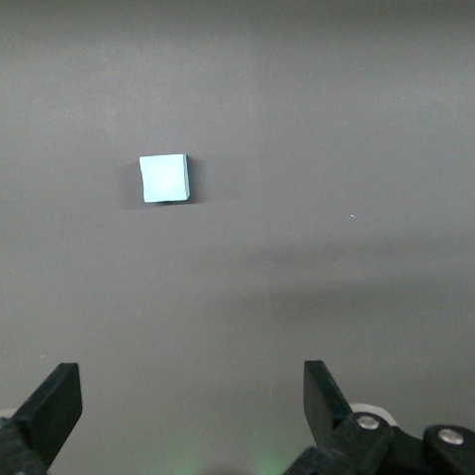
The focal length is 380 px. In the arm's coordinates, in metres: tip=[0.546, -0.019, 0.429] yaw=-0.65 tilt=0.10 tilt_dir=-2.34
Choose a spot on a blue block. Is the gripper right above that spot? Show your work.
Blue block: at (165, 172)
Spot straight below the gripper: (214, 229)
Offset right in the picture ≈ -0.064 m
Offset up in the picture ≈ 0.089 m
Picture right, in the arm's axes = (cos(yaw), sin(yaw)) = (cos(-0.65), sin(-0.65)) = (0.796, -0.605)
Picture up, in the arm's axes = (-sin(yaw), cos(yaw)) = (0.605, 0.796)
Move = offset right × picture right + offset up × picture up = -0.064 × (0.796, -0.605) + 0.089 × (0.605, 0.796) = (0.003, 0.110) m
Goal = tip + move = (0.546, -0.019) + (0.003, 0.110) = (0.549, 0.091) m
Length of the move = √(0.003² + 0.110²) = 0.110 m
Lined up (within 0.02 m)? 0.110 ≥ 0.02, so no
